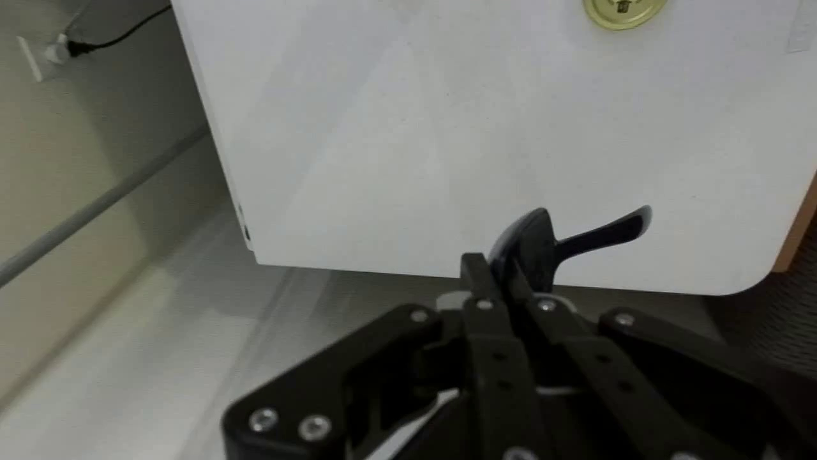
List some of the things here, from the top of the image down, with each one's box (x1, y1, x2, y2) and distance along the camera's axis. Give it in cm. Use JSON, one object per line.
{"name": "white electrical plug", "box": [43, 33, 71, 65], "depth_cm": 77.5}
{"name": "white wall outlet", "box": [17, 36, 70, 82], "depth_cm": 76.8}

